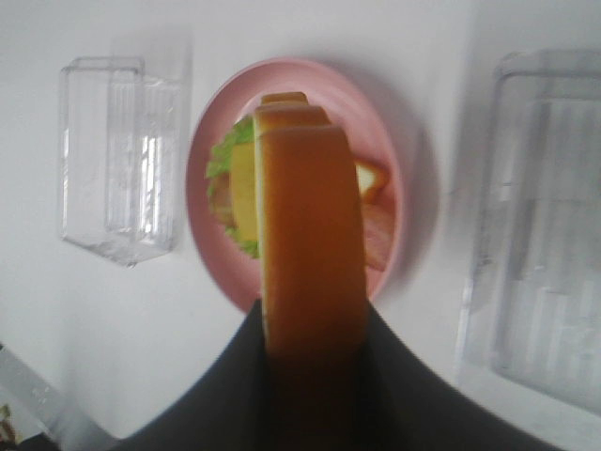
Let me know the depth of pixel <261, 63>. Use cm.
34.9 centimetres

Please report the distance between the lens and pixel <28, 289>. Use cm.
67.1 centimetres

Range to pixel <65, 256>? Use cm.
60.3 centimetres

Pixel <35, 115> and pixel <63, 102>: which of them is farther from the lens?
Pixel <35, 115>

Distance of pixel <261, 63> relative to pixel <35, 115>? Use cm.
42.3 centimetres

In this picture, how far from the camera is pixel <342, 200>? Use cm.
8.4 centimetres

